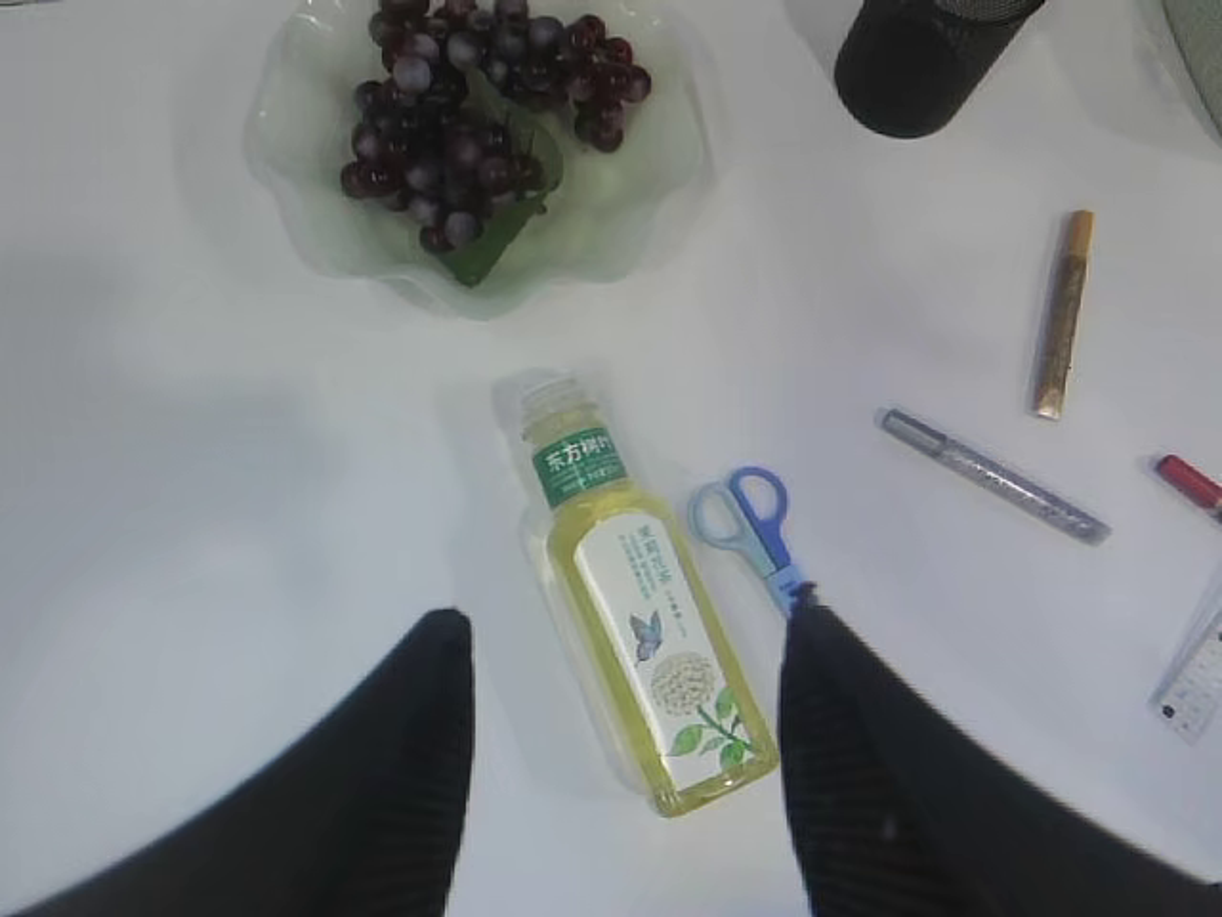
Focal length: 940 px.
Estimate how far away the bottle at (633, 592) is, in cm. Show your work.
Physical size ≈ 20.0 cm
Endpoints: (543, 386), (721, 794)
Size in the image = sqrt((721 - 543)^2 + (794 - 386)^2) = 445 px
Distance = focal length * physical size / size in the image = 940 * 20.0 / 445 = 42.2 cm
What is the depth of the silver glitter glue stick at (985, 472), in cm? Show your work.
Physical size ≈ 13.1 cm
Endpoints: (884, 416), (1104, 538)
Size in the image = sqrt((1104 - 884)^2 + (538 - 416)^2) = 252 px
Distance = focal length * physical size / size in the image = 940 * 13.1 / 252 = 48.9 cm
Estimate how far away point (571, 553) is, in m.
0.425
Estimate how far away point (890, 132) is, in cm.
56.1
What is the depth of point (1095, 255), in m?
0.554
